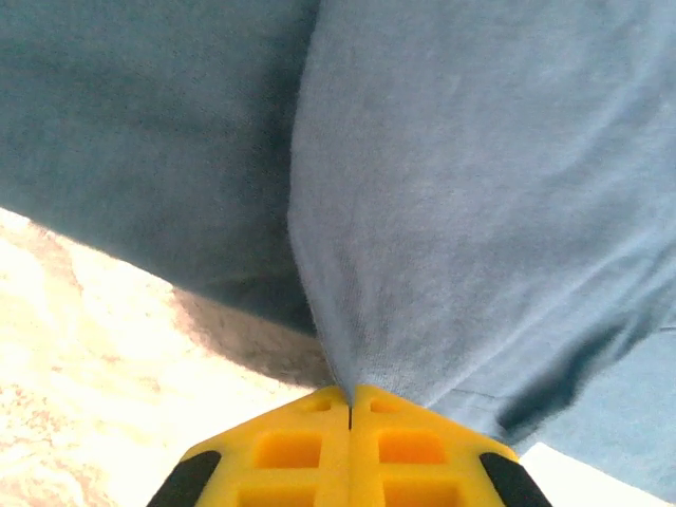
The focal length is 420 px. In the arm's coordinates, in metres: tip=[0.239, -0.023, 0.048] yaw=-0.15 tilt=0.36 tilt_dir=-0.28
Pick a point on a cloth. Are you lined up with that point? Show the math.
Cloth: at (480, 157)
Where the gripper would land: (324, 358)
Error right in the image ~ 0.053 m
Error up in the image ~ 0.042 m
Image right, in the arm's axes = (cos(yaw), sin(yaw)) = (cos(-0.15), sin(-0.15)) = (0.989, -0.149)
Image up, in the arm's axes = (-sin(yaw), cos(yaw)) = (0.149, 0.989)
Move = error right * image right + error up * image up = 0.053 * (0.989, -0.149) + 0.042 * (0.149, 0.989) = (0.059, 0.034) m
New position = tip + move = (0.239, -0.023) + (0.059, 0.034) = (0.298, 0.011) m
Distance to move = sqrt(0.059**2 + 0.034**2) = 0.068 m
Lined up (within 0.02 m)? 0.068 >= 0.02, so no
